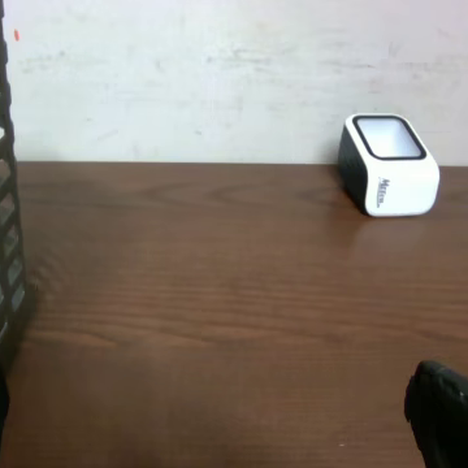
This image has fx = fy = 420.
<question>Give the horizontal offset in the image from the fingertips to the small white box located at column 391, row 182.
a) left by 20.7 cm
b) right by 20.7 cm</question>
<answer>b)</answer>
<question>What's the range from the camera to the small white box located at column 391, row 182?
a) 46.6 cm
b) 87.9 cm</question>
<answer>a)</answer>
